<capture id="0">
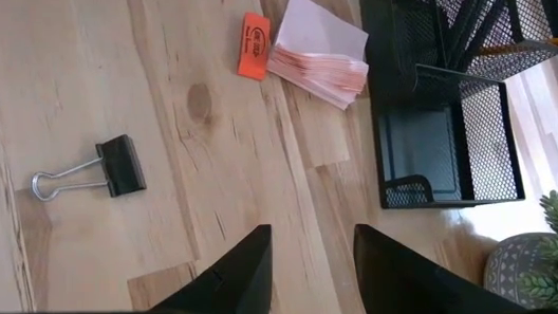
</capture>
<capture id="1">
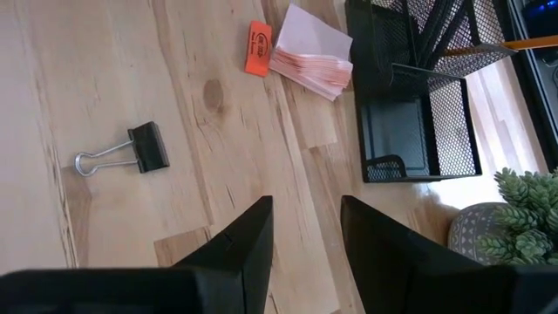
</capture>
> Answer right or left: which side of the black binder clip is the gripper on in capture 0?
right
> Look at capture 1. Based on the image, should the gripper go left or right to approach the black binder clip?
left
